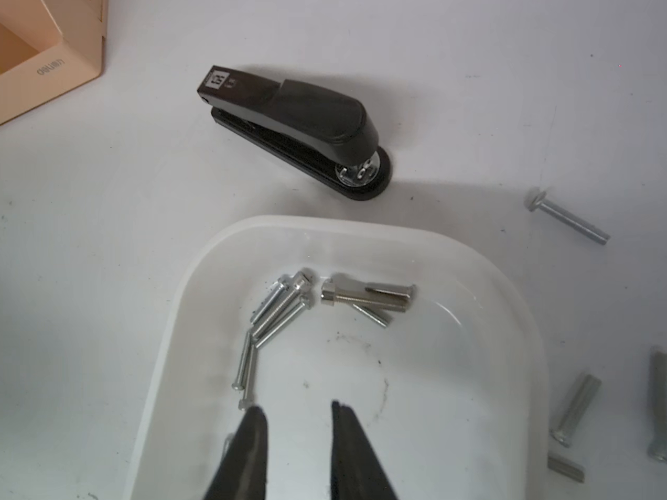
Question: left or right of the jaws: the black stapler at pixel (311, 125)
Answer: Right

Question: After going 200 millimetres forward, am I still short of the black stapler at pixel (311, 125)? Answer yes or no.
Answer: No

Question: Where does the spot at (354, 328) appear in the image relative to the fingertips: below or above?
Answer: Above

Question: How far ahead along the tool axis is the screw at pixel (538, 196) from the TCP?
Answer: ~0.120 metres

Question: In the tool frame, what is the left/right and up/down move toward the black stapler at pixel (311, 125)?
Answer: 0.011 metres right / 0.048 metres up

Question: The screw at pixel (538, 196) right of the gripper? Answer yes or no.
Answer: Yes

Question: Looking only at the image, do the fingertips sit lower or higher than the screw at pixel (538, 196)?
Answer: Lower

